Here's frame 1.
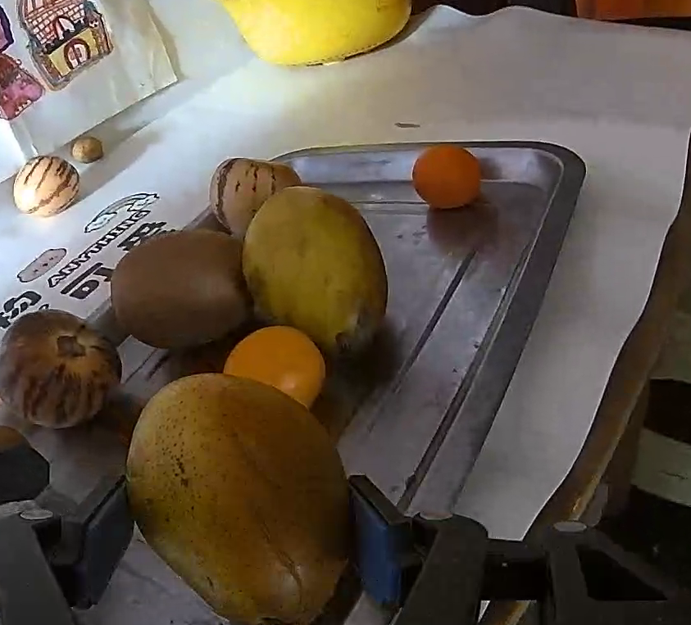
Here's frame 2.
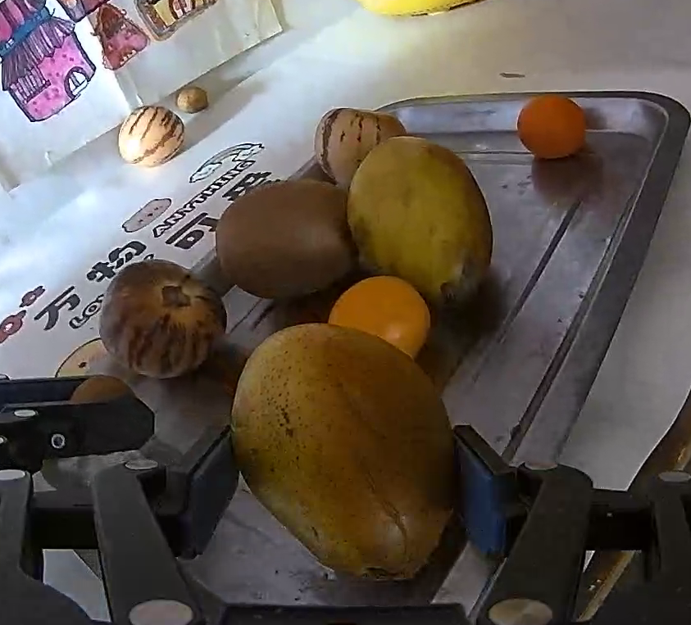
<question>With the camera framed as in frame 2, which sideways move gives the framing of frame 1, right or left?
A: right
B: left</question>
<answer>A</answer>
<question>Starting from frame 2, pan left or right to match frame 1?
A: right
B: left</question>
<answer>A</answer>
